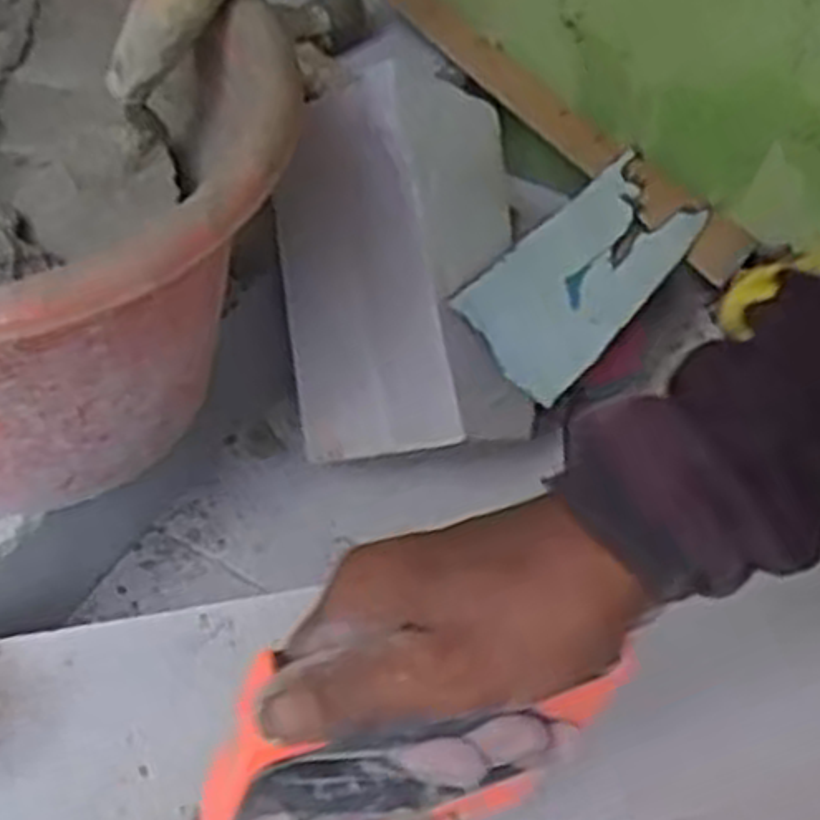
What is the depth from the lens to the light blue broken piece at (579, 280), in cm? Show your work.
Opposite edges: (523, 394), (706, 211)
True size across the line of sight ≈ 15.2 cm
Size in the image = sqrt((706 - 523)^2 + (394 - 211)^2) = 259 px
Focal length ≈ 1220 px
Distance from the camera = focal length * true size / size in the image = 1220 * 15.2 / 259 = 71.6 cm
